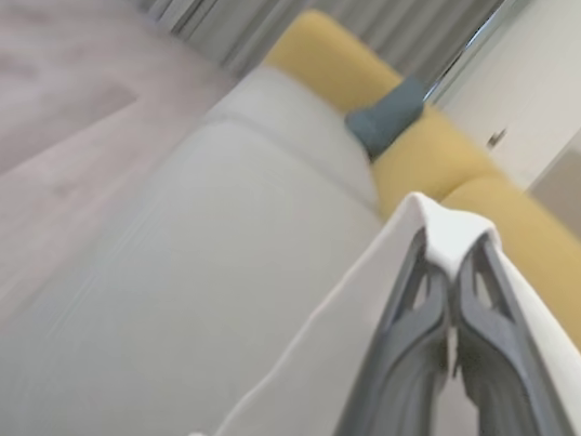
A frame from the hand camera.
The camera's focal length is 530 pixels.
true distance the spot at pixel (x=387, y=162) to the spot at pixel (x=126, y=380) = 1.7 m
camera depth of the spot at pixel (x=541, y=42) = 2.4 m
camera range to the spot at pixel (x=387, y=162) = 2.1 m
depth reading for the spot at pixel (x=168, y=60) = 2.9 m
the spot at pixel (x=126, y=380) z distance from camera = 0.5 m
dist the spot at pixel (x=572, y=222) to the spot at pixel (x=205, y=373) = 1.2 m
